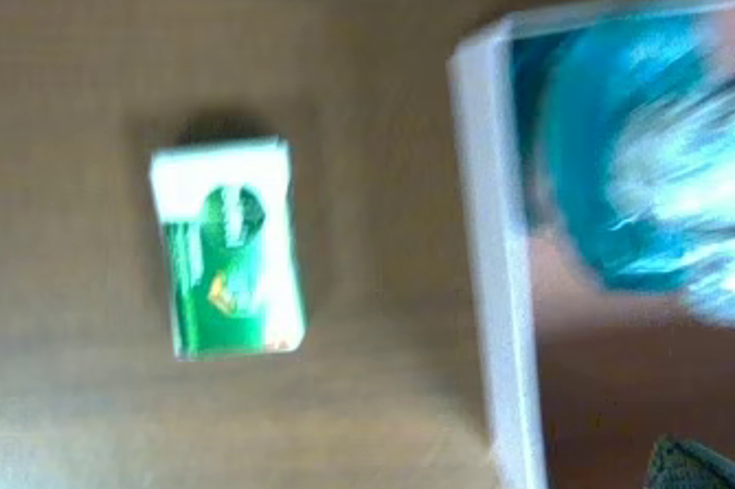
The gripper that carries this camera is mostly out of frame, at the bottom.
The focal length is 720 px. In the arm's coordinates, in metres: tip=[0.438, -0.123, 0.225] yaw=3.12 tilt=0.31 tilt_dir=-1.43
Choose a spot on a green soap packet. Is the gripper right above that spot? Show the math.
Green soap packet: at (218, 183)
Going straight down, the gripper lands at: (341, 228)
Offset right in the picture ≈ -0.051 m
Offset up in the picture ≈ 0.023 m
Picture right, in the arm's axes = (cos(yaw), sin(yaw)) = (cos(3.12), sin(3.12)) = (-1.000, 0.022)
Picture up, in the arm's axes = (-sin(yaw), cos(yaw)) = (-0.022, -1.000)
Move = offset right × picture right + offset up × picture up = -0.051 × (-1.000, 0.022) + 0.023 × (-0.022, -1.000) = (0.050, -0.024) m
Target = tip + move = (0.438, -0.123) + (0.050, -0.024) = (0.488, -0.147) m
Length of the move = √(0.050² + (-0.024)²) = 0.055 m
Lined up (within 0.02 m)? 0.055 ≥ 0.02, so no
